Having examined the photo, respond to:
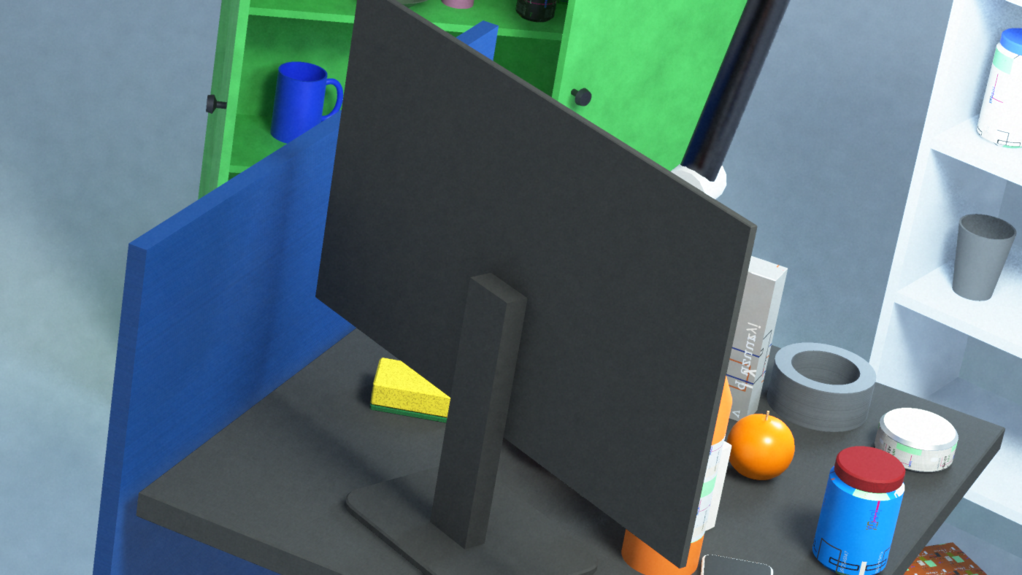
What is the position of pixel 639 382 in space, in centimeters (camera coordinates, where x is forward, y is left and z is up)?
(279.7, -11.5, -8.6)

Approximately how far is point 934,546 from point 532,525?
1705mm

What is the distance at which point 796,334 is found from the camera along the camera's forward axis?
5.267m

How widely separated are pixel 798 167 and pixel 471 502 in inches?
118.22

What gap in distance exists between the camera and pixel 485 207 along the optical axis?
2922 millimetres

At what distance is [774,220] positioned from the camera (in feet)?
18.577

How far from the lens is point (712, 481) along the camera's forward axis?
299.8 centimetres

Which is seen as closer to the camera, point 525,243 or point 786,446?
point 525,243

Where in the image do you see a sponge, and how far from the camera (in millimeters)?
[406,393], 3223 millimeters

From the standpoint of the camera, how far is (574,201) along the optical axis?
282.1 centimetres

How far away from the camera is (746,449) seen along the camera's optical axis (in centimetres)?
319.5

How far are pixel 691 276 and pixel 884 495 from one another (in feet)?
1.446

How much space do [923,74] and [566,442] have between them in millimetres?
3656

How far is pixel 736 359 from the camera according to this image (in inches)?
130.23

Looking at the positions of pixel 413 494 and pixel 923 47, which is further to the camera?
pixel 923 47

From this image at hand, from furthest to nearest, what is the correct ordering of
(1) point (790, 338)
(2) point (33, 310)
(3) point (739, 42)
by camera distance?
1. (1) point (790, 338)
2. (2) point (33, 310)
3. (3) point (739, 42)

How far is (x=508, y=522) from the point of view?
3059 mm

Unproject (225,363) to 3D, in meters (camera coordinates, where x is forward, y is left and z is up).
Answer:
(3.150, 0.289, -0.077)
